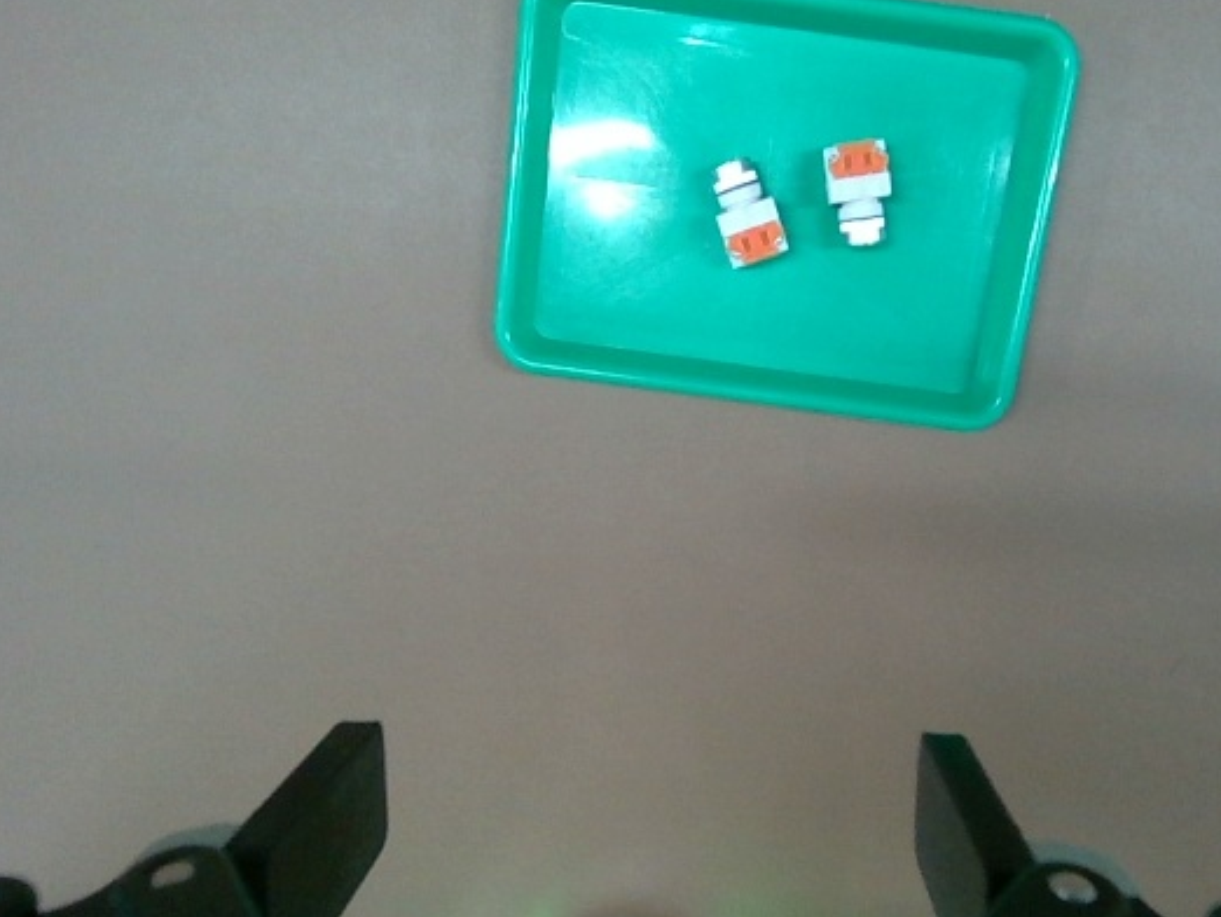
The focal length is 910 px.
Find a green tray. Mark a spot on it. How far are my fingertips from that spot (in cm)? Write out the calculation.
Where the fingertips would meet: pixel (652, 785), depth ~ 16.4 cm
Green tray: pixel (658, 76), depth ~ 57.1 cm
Ahead = object depth - fingertip depth = 57.1 - 16.4 = 40.7 cm
Right of the fingertips ~ -2.2 cm
Down from the fingertips ~ -29.4 cm
Straight-line distance = sqrt(ahead**2 + right**2 + down**2) = sqrt(40.7**2 + (-2.2)**2 + (-29.4)**2) = 50.3 cm
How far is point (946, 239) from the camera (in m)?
0.588
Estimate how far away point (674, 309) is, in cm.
60.4
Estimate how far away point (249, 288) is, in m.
0.605
